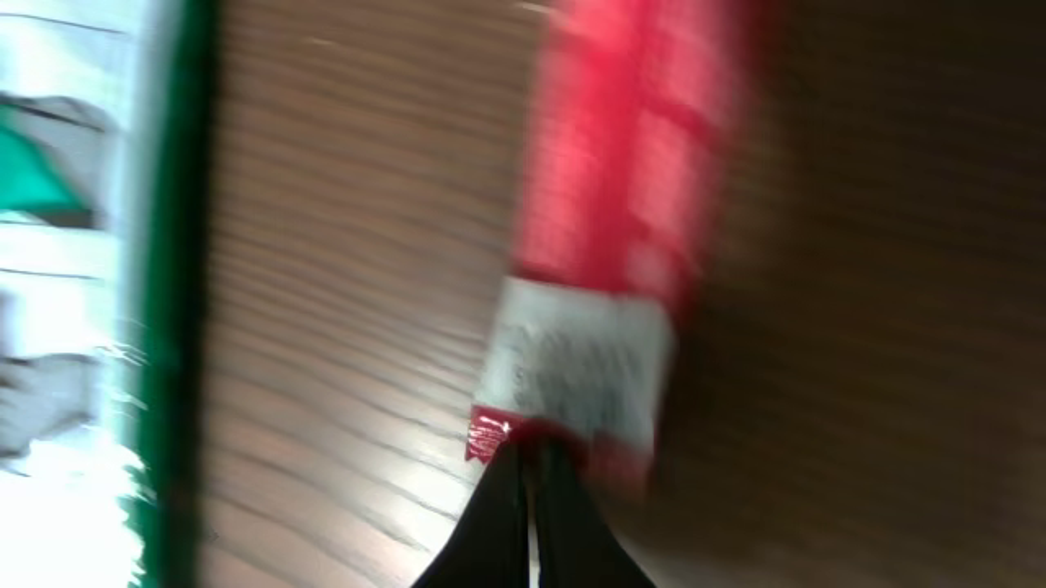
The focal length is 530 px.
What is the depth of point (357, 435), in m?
0.108
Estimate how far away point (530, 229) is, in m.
0.100
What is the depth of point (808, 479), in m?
0.092
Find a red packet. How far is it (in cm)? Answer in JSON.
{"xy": [641, 72], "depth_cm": 9.1}
